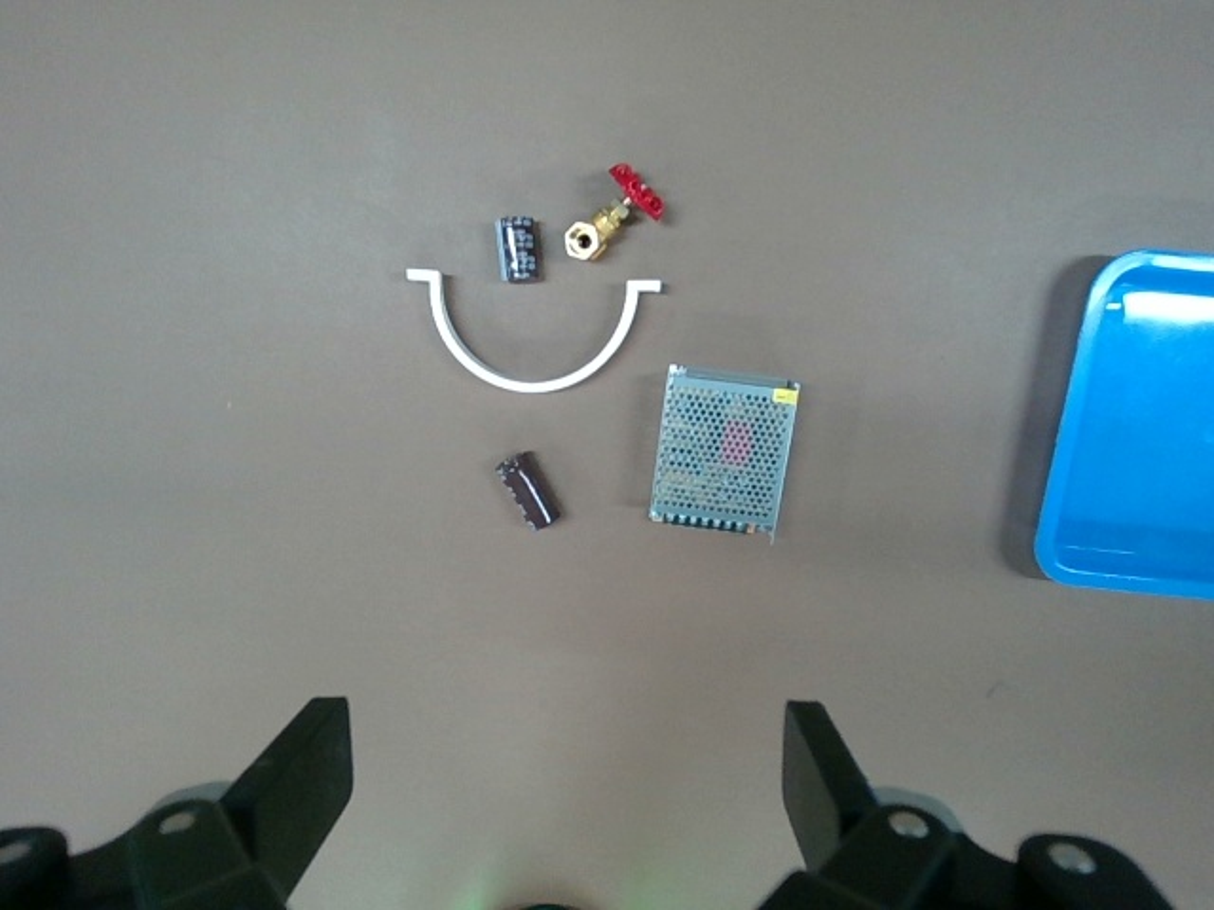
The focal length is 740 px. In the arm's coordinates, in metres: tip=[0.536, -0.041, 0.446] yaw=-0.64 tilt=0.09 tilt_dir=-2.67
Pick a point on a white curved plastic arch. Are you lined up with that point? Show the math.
White curved plastic arch: pixel (647, 285)
Spot straight below the gripper: (621, 447)
Error right in the picture ~ 0.023 m
Error up in the picture ~ 0.130 m
Picture right, in the arm's axes = (cos(yaw), sin(yaw)) = (cos(-0.64), sin(-0.64)) = (0.802, -0.597)
Picture up, in the arm's axes = (-sin(yaw), cos(yaw)) = (0.597, 0.802)
Move = error right * picture right + error up * picture up = 0.023 * (0.802, -0.597) + 0.130 * (0.597, 0.802) = (0.096, 0.091) m
New position = tip + move = (0.536, -0.041) + (0.096, 0.091) = (0.632, 0.050) m
Distance to move = sqrt(0.096**2 + 0.091**2) = 0.132 m
Lined up (within 0.02 m)? 0.132 >= 0.02, so no
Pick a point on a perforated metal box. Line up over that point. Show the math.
Perforated metal box: pixel (727, 421)
Spot straight below the gripper: (621, 447)
Error right in the picture ~ 0.084 m
Error up in the picture ~ 0.025 m
Picture right, in the arm's axes = (cos(yaw), sin(yaw)) = (cos(-0.64), sin(-0.64)) = (0.802, -0.597)
Picture up, in the arm's axes = (-sin(yaw), cos(yaw)) = (0.597, 0.802)
Move = error right * picture right + error up * picture up = 0.084 * (0.802, -0.597) + 0.025 * (0.597, 0.802) = (0.082, -0.030) m
New position = tip + move = (0.536, -0.041) + (0.082, -0.030) = (0.618, -0.071) m
Distance to move = sqrt(0.082**2 + (-0.030)**2) = 0.087 m
Lined up before the move (within 0.02 m)? 0.087 >= 0.02, so no
